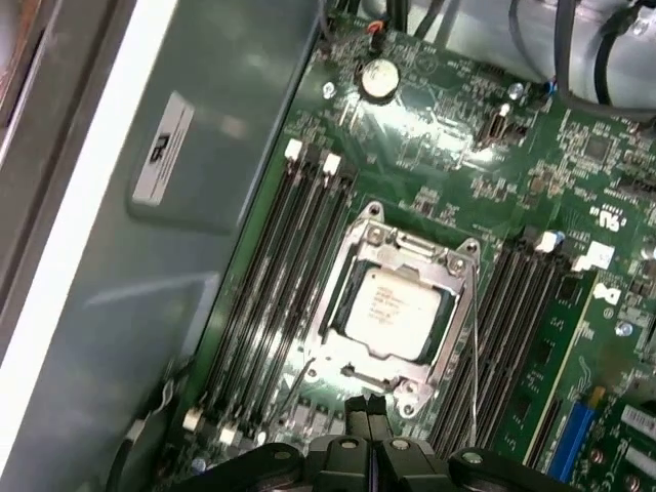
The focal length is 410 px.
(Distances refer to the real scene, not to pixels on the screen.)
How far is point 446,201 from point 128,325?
164 mm

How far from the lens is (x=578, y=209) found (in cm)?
21.7

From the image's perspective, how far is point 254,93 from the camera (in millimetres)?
165

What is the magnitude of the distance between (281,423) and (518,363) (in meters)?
0.131

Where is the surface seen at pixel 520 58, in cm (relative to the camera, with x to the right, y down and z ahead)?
(11.2, -11.2, 23.1)

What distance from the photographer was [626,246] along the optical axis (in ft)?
0.711

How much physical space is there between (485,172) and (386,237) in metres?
0.064

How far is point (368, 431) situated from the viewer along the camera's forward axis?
12.6 cm

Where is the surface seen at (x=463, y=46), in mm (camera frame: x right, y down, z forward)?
(79, -119, 232)

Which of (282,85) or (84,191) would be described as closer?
(84,191)

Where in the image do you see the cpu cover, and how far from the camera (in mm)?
(362, 239), 214 mm

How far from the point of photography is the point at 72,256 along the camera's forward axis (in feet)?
0.237

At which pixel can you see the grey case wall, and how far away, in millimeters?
(155, 256), 130 millimeters

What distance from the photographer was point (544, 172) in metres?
0.217

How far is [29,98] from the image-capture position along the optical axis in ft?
0.233

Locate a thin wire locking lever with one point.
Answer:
(475, 354)

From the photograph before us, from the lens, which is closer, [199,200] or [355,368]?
[199,200]

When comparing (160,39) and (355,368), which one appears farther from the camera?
(355,368)

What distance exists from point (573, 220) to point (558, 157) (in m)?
0.035

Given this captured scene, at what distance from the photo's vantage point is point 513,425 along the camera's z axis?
20.4 centimetres
